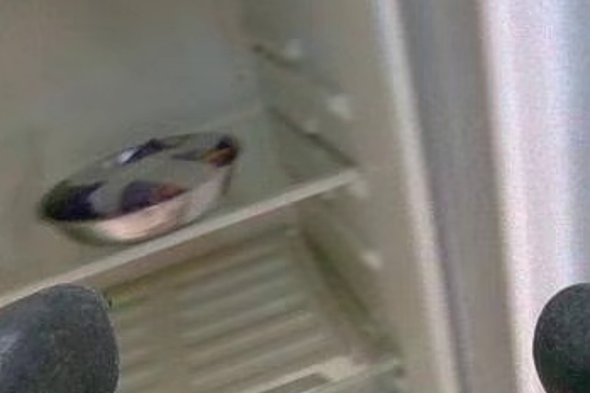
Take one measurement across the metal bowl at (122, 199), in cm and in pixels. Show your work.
Physical span: about 14.1 cm
Opposite edges: (55, 224), (238, 156)
Span in pixels = sqrt((238 - 55)^2 + (224 - 156)^2) = 195 px
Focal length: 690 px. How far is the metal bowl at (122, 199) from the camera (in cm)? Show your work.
Distance from the camera = focal length * physical span / span in pixels = 690 * 14.1 / 195 = 49.9 cm
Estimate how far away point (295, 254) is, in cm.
74.5
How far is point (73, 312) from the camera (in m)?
0.086
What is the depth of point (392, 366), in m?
0.607
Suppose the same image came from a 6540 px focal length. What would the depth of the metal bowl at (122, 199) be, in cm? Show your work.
Distance from the camera = focal length * physical span / span in pixels = 6540 * 14.1 / 195 = 472.9 cm
